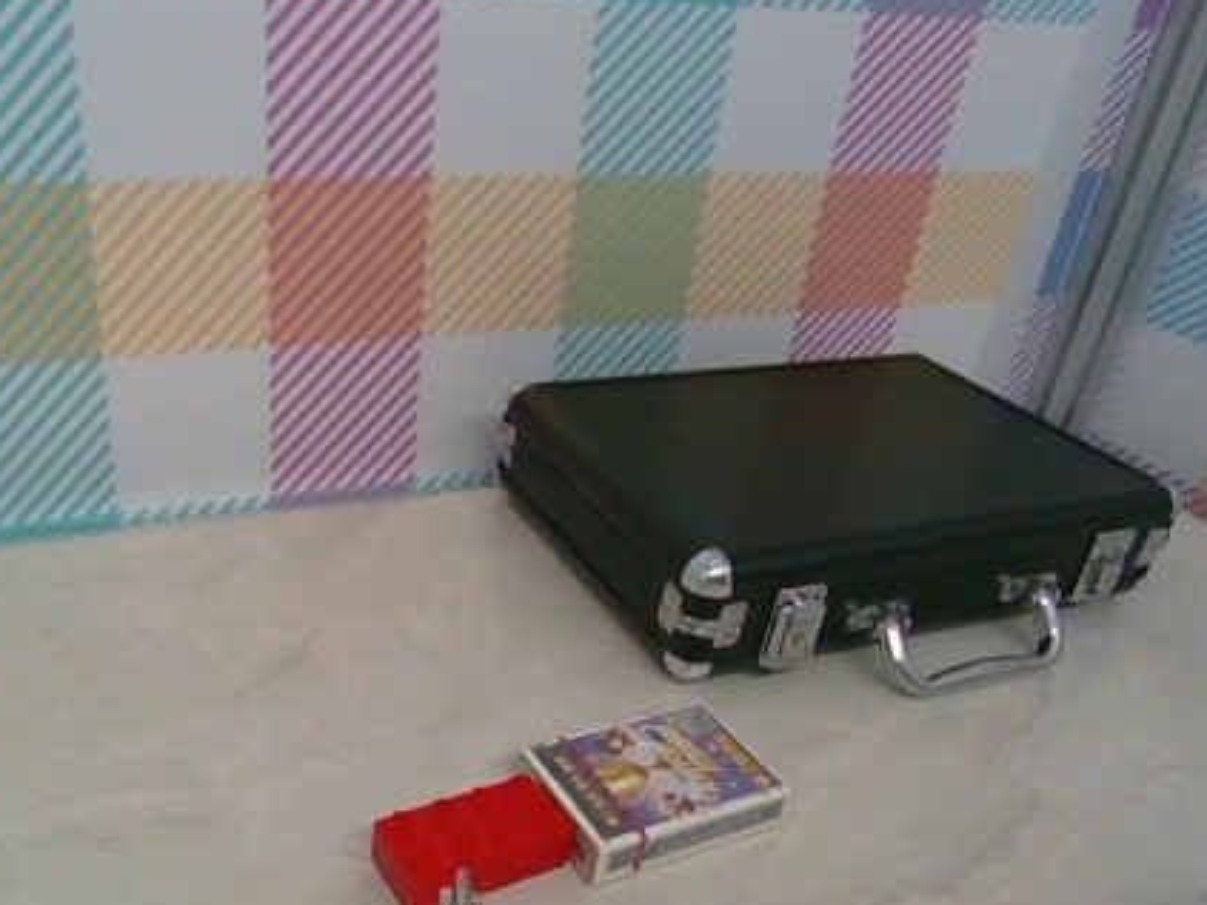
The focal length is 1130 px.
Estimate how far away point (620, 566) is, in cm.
52.5
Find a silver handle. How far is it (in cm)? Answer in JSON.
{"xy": [985, 669], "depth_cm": 52.0}
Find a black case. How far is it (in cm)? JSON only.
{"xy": [777, 518], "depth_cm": 50.3}
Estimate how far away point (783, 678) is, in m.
0.515
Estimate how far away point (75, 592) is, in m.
0.530
